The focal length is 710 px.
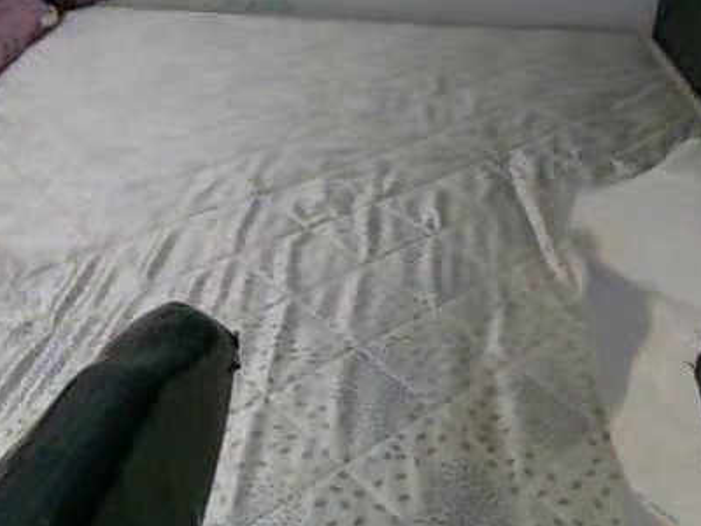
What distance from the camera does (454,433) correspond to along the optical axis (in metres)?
0.587

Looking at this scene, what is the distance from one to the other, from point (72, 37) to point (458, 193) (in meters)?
0.798

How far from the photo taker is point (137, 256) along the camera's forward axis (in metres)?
0.793

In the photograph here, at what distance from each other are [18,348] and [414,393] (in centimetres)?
36.4

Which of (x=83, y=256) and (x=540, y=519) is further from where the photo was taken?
(x=83, y=256)

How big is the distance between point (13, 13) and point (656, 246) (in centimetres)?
121.2

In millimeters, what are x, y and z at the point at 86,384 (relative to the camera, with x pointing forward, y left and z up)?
(74, 26, -12)

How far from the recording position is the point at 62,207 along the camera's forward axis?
87.4 centimetres

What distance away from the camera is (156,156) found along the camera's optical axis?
0.972 metres

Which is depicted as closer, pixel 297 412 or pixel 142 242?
pixel 297 412

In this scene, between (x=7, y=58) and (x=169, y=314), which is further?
(x=7, y=58)

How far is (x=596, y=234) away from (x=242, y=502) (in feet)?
1.293

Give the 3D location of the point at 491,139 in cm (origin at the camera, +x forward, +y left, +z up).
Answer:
(102.4, -20.3, 17.6)

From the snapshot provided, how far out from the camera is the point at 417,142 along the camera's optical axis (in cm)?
101.3

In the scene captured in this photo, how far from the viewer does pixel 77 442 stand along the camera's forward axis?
6.5 cm

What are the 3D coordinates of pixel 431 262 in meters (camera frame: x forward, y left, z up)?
(0.787, -0.090, 0.000)

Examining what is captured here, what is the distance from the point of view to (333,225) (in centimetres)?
84.3

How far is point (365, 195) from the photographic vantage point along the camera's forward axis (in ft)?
2.949

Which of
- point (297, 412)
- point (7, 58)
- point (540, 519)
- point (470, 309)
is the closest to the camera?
point (540, 519)

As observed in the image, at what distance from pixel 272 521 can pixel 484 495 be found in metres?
0.162

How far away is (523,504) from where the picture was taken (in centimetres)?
53.2

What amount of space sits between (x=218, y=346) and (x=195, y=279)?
67.7cm

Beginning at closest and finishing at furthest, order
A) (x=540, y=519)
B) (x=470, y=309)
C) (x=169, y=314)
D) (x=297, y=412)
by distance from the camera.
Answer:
(x=169, y=314), (x=540, y=519), (x=297, y=412), (x=470, y=309)
